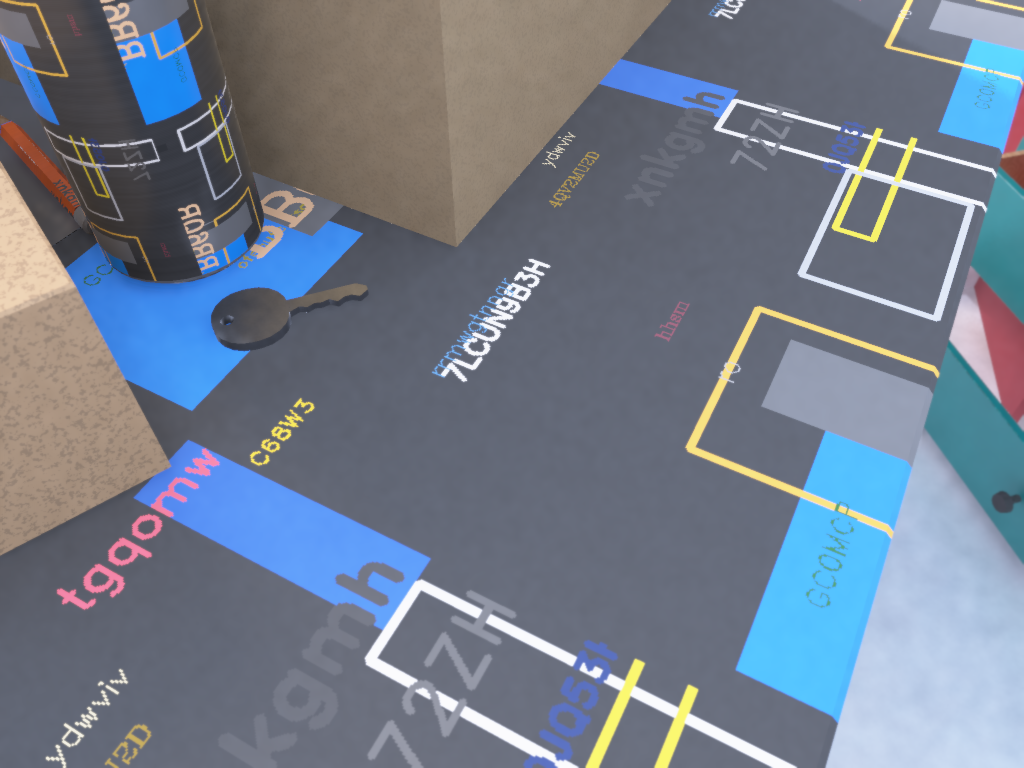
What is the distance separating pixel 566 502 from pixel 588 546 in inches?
0.55

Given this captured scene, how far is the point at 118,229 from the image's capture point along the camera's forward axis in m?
0.262

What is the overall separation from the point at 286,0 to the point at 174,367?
0.367 feet

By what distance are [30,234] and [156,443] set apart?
0.061m

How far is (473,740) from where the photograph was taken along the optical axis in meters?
0.191

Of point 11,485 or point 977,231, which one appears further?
point 977,231

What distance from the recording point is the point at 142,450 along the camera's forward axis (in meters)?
0.226

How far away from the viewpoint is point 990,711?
1007 mm

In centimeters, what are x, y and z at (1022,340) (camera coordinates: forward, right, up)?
(122.7, 71.4, 6.1)

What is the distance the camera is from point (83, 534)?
0.224m

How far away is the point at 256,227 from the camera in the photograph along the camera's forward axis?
0.288 m

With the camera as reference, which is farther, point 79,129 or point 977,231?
point 977,231

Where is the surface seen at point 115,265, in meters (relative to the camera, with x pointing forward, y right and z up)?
(0.279, -0.126, 0.038)

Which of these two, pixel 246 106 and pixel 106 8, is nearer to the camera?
pixel 106 8

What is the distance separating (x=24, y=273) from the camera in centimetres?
18.6

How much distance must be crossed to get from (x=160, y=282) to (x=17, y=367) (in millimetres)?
93

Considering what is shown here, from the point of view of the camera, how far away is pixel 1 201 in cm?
20.1
